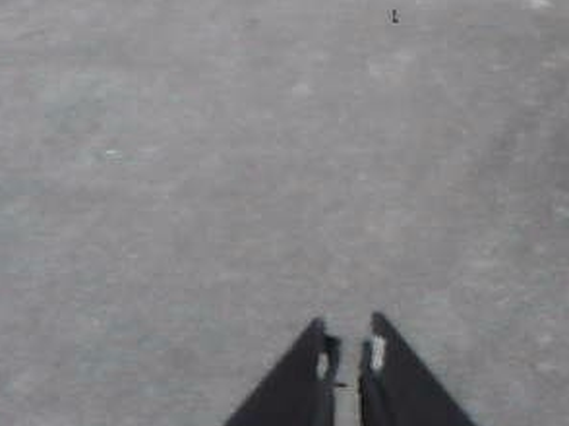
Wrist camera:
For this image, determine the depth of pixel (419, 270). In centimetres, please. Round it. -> About 30 centimetres.
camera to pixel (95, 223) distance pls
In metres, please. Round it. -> About 0.34 metres.
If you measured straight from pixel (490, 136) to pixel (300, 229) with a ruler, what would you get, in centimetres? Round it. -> About 9 centimetres.
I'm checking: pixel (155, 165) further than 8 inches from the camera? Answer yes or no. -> Yes.
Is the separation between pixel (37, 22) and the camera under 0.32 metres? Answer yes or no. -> No.
